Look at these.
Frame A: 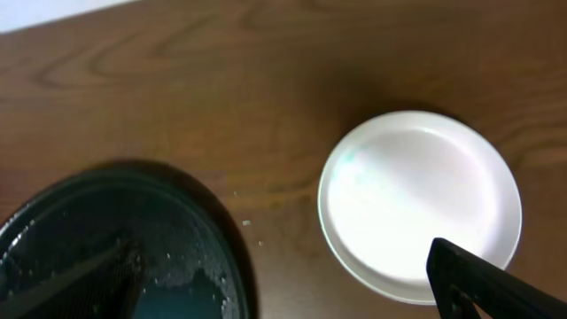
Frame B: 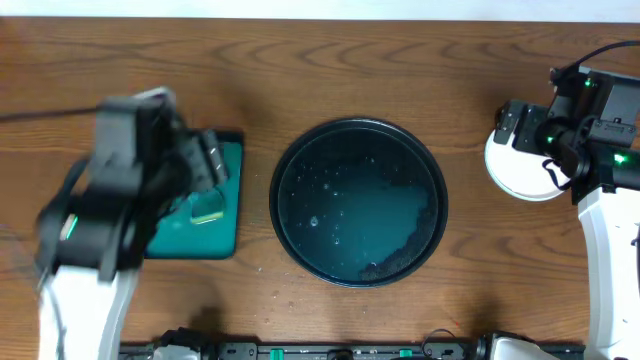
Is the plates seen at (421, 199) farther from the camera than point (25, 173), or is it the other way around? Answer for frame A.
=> point (25, 173)
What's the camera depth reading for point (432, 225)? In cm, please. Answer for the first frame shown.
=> 29.8
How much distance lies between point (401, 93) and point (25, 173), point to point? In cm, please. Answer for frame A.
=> 52.4
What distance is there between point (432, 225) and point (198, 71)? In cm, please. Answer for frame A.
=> 35.0
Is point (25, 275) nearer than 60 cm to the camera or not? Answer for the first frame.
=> Yes
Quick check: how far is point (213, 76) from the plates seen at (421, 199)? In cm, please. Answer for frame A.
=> 30.3
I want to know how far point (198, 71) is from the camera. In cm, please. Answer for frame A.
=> 40.2
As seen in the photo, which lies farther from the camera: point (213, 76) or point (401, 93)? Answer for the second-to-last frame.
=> point (213, 76)
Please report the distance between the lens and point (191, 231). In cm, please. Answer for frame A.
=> 33.9
